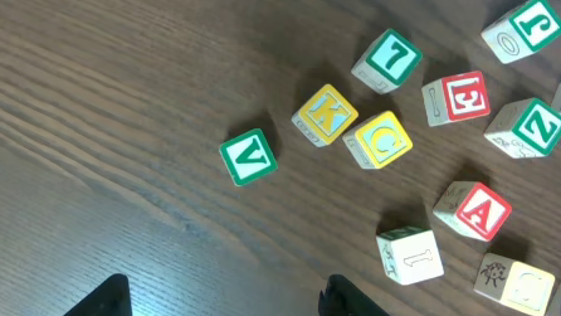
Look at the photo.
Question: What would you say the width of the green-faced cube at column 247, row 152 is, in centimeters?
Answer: ~3.1 cm

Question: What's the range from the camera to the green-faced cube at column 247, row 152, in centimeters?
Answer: ~26.9 cm

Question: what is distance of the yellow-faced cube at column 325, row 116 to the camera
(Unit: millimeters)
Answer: ~271 mm

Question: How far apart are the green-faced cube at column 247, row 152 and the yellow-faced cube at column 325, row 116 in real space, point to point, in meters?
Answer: ~0.057 m

